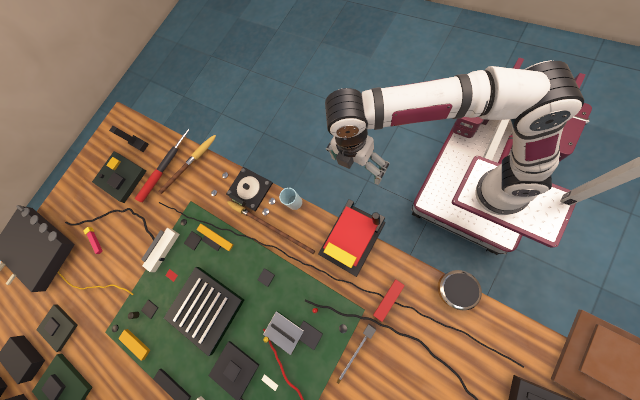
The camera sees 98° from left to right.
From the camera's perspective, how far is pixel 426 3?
219.0 centimetres

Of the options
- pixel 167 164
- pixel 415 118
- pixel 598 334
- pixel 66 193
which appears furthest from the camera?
pixel 66 193

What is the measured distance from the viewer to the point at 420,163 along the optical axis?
1.851 meters

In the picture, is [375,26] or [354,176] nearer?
[354,176]

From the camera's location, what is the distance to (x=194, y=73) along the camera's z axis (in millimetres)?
2521

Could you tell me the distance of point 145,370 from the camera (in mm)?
1059

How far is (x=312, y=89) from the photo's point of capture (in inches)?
86.52

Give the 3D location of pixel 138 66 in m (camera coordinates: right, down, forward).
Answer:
(-1.744, -1.282, 2.707)

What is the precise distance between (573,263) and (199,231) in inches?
75.10

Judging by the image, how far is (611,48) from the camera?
1789 millimetres

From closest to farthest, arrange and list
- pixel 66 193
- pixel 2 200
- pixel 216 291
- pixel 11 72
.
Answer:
1. pixel 216 291
2. pixel 66 193
3. pixel 11 72
4. pixel 2 200

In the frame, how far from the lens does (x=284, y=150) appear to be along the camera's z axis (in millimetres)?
2100

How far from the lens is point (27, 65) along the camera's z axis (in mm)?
2134

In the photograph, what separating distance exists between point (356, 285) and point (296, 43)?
214.0cm

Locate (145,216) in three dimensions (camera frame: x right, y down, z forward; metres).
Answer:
(-0.785, 0.074, 1.268)

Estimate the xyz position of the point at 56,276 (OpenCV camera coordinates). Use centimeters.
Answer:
(-120.0, 34.8, 128.3)

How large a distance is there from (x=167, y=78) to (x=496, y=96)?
112.93 inches

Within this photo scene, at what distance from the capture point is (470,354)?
86.5cm

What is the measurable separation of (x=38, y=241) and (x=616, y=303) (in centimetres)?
280.8

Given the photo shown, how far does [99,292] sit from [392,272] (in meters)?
1.230

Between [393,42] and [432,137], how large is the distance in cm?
85.5

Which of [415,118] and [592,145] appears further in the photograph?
[592,145]

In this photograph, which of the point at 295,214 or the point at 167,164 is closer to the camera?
the point at 295,214
